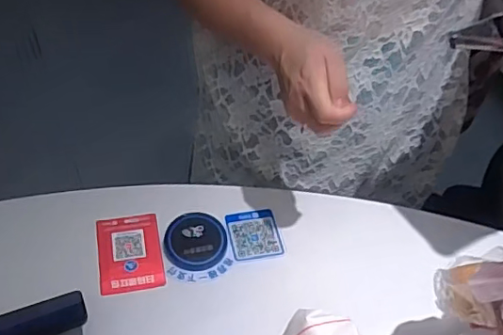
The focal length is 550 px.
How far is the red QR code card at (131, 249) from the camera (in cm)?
70.9
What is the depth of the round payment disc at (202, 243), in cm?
70.2
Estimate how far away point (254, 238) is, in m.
0.716
